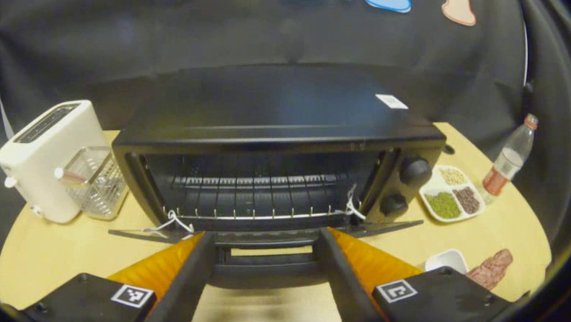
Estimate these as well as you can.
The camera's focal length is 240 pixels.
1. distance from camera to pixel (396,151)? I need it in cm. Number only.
21.5
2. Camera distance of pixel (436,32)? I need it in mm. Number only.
440
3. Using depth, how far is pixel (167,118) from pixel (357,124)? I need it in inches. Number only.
7.4
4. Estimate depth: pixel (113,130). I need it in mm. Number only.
512
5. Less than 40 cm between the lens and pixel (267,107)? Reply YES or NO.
YES
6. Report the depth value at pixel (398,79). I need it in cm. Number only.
53.6
